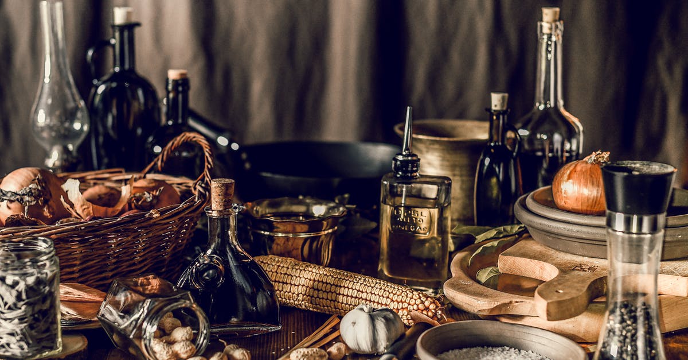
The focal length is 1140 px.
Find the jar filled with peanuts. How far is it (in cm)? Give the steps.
Location: (154, 318)
Edge pixels: (104, 301), (207, 340)
Size in the image = √((207 - 104)² + (340 - 301)²) = 110 px
Actual size ≈ 10.9 cm
Distance = focal length · actual size / size in the image = 1140 · 10.9 / 110 = 113.0 cm
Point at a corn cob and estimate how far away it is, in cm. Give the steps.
Location: (341, 290)
Edge pixels: (257, 260), (440, 309)
Size in the image = √((440 - 257)² + (309 - 260)²) = 189 px
Actual size ≈ 20.8 cm
Distance = focal length · actual size / size in the image = 1140 · 20.8 / 189 = 125.5 cm
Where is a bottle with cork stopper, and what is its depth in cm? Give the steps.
Location: (548, 113)
Edge pixels: (544, 185), (552, 8)
Size in the image = √((552 - 544)² + (185 - 8)²) = 177 px
Actual size ≈ 23.4 cm
Distance = focal length · actual size / size in the image = 1140 · 23.4 / 177 = 150.7 cm
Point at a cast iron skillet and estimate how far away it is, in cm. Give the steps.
Location: (313, 170)
Edge pixels: (234, 171), (390, 169)
Size in the image = √((390 - 234)² + (171 - 169)²) = 156 px
Actual size ≈ 22.0 cm
Distance = focal length · actual size / size in the image = 1140 · 22.0 / 156 = 160.8 cm
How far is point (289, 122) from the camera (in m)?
1.919
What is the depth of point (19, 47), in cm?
187.8
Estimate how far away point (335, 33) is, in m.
1.867
